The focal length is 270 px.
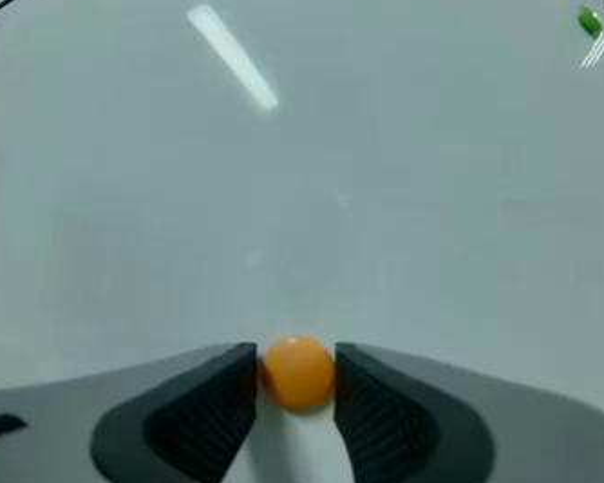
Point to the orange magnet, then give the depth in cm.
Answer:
(297,371), 12.0 cm

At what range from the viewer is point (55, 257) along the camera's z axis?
0.12m

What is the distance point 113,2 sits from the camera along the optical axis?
6.03 inches

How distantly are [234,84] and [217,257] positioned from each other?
0.314ft

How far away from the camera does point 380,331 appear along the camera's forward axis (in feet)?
0.38

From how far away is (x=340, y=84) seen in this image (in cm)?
13.1

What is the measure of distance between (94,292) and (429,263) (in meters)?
0.16

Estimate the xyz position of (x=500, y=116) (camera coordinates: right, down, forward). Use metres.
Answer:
(0.114, -0.068, 0.126)

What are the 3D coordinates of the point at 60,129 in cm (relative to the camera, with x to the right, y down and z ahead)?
(-16.3, -7.0, 13.6)

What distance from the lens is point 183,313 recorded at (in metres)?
0.12

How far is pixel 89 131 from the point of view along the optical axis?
0.13 metres

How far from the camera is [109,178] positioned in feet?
0.42

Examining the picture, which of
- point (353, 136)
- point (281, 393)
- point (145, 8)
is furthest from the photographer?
point (145, 8)

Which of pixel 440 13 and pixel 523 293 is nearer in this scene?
pixel 523 293

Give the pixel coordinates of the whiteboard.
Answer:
(313, 174)

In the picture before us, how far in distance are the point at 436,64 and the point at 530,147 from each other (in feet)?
0.24

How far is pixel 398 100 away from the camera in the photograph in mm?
129

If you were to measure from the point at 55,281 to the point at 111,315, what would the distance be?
45mm

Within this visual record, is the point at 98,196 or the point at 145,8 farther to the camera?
the point at 145,8
